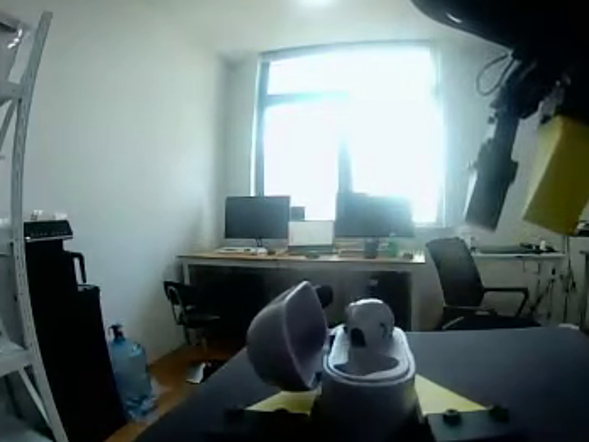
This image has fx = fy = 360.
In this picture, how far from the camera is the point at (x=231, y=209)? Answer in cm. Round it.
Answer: 285
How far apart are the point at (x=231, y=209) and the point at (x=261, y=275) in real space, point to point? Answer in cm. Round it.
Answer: 60
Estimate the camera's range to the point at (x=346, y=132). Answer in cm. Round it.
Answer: 280
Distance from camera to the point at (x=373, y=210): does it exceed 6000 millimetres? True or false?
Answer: False.
